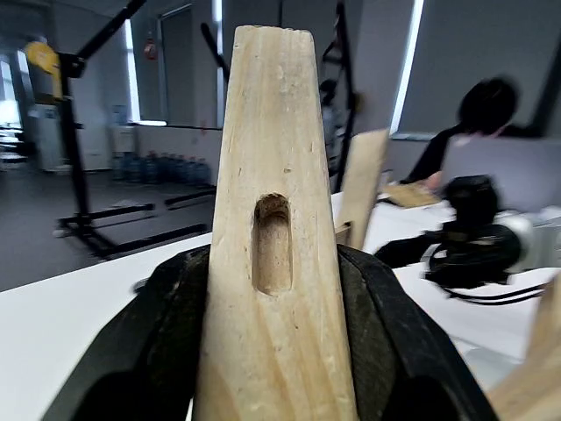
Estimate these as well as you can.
1. Tell me if the spot at (286,246) is farther away than the spot at (549,234). (yes/no)
No
2. Tell me if the spot at (270,381) is farther away than the spot at (277,65). (yes/no)
No
3. Please tell me the depth of the spot at (278,376) as seen from the camera. (in m)
Roughly 0.068m
4. Estimate depth: the spot at (330,303). (in m)
Roughly 0.075m
5. What's the camera's distance to the spot at (282,288)? (in m)
Roughly 0.081m
6. For the log: distance between the spot at (282,288) and the spot at (286,246)? (in m)
Roughly 0.014m
